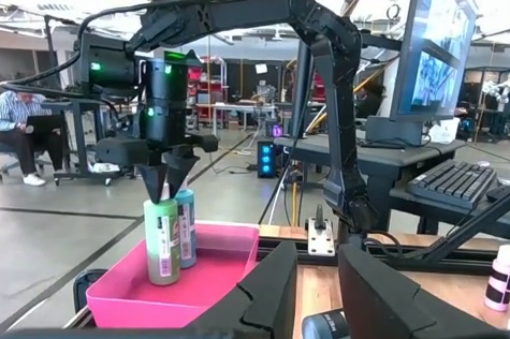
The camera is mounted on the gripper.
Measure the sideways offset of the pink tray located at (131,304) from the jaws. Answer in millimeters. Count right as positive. -194
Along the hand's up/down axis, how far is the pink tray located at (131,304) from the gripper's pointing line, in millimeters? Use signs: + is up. -204
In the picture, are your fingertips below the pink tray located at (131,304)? no
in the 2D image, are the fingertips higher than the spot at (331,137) no
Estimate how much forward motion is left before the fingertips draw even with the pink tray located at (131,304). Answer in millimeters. 243
